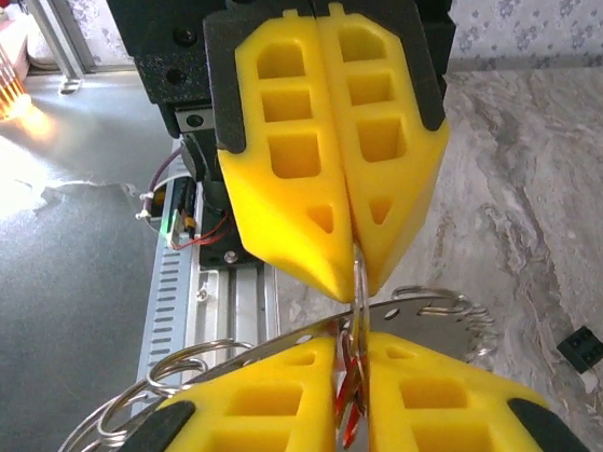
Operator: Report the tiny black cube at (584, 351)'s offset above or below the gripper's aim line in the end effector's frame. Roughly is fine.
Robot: 9 inches down
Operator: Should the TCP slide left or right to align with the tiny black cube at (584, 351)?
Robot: Right
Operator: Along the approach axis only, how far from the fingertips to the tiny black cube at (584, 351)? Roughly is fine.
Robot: 9 inches
